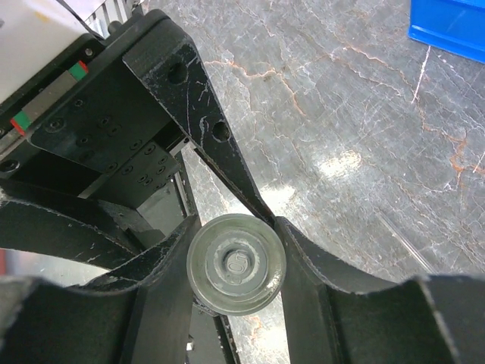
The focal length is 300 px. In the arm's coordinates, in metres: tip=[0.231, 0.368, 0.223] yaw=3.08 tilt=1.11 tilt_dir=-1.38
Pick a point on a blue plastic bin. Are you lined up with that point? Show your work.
Blue plastic bin: at (450, 26)
Going straight down, the gripper lands at: (237, 224)
Gap right in the picture ≈ 0.136 m
Gap up in the picture ≈ 0.182 m
Picture right, in the arm's axes = (cos(yaw), sin(yaw)) = (cos(3.08), sin(3.08)) = (-0.998, 0.062)
Picture up, in the arm's axes = (-sin(yaw), cos(yaw)) = (-0.062, -0.998)
Move = gap right × picture right + gap up × picture up = 0.136 × (-0.998, 0.062) + 0.182 × (-0.062, -0.998) = (-0.147, -0.173) m
New position = tip + move = (0.231, 0.368) + (-0.147, -0.173) = (0.084, 0.195) m
Length of the move = √((-0.147)² + (-0.173)²) = 0.227 m
Lined up (within 0.02 m)? 0.227 ≥ 0.02, so no
